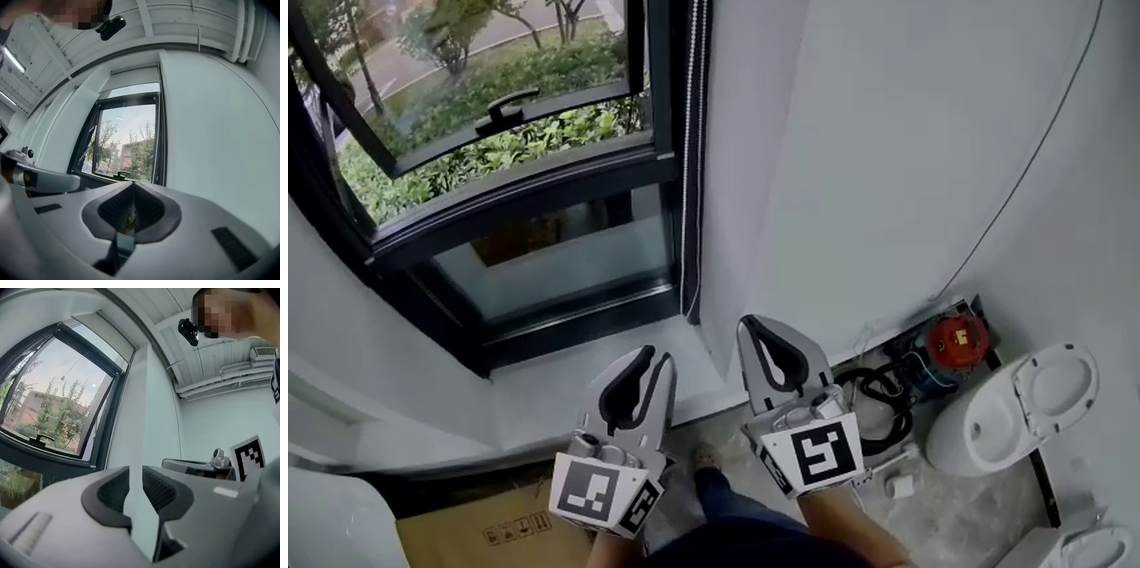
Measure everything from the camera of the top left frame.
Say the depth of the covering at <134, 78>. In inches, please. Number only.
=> 34.0
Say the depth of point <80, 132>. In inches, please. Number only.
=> 26.7
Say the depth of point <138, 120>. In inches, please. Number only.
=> 31.8
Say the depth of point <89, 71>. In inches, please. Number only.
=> 40.2
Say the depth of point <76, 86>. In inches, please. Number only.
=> 48.5
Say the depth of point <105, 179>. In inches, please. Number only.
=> 19.7
